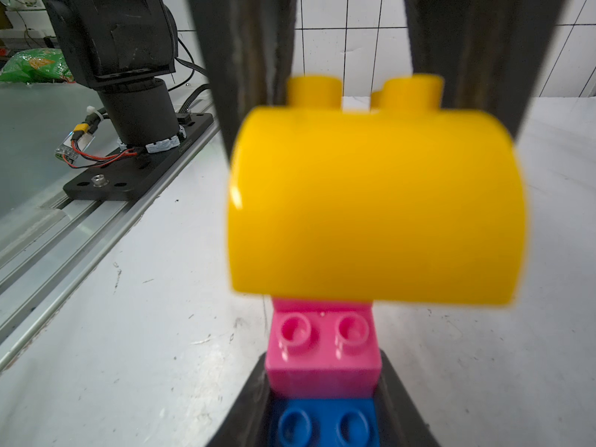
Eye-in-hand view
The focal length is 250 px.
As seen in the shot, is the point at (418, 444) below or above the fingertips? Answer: In the shot, the point at (418, 444) is below the fingertips.
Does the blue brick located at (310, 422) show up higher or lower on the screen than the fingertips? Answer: The blue brick located at (310, 422) is lower in the picture.
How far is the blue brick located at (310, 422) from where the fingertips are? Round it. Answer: 1 in from the fingertips.
